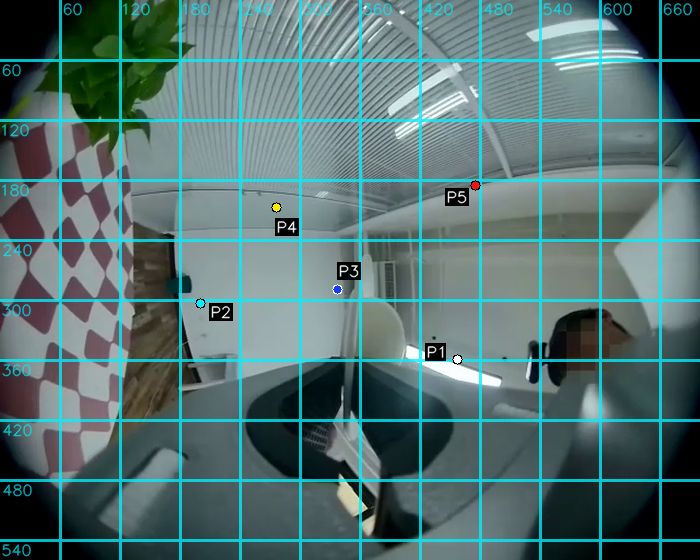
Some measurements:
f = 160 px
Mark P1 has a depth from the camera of 2.00 m.
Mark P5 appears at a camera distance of 0.86 m.
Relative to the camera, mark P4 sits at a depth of 1.28 m.
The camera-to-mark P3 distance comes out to 2.84 m.
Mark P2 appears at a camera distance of 1.72 m.
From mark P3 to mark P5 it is 2.38 m.
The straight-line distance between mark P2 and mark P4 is 1.66 m.
